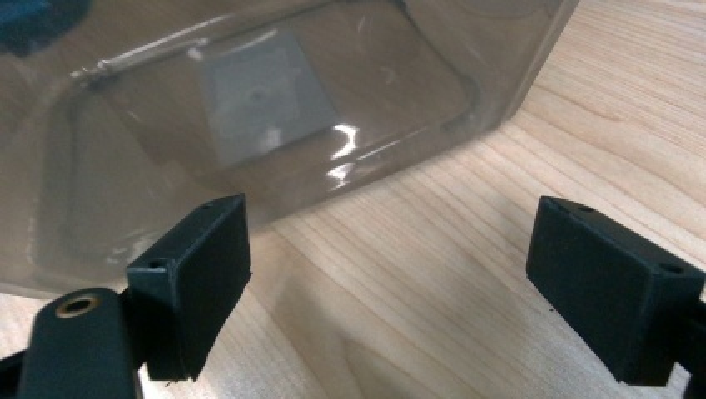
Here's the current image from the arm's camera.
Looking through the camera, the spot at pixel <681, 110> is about 13.6 cm away.
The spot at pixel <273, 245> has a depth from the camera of 12.6 cm.
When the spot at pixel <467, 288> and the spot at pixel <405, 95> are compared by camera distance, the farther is the spot at pixel <405, 95>.
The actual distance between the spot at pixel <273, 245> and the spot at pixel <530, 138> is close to 10.3 cm.
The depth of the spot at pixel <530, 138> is 13.7 cm.
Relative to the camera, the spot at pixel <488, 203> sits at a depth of 12.5 cm.
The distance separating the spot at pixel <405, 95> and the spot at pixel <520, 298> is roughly 9.1 cm.
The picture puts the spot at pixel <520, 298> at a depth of 10.9 cm.
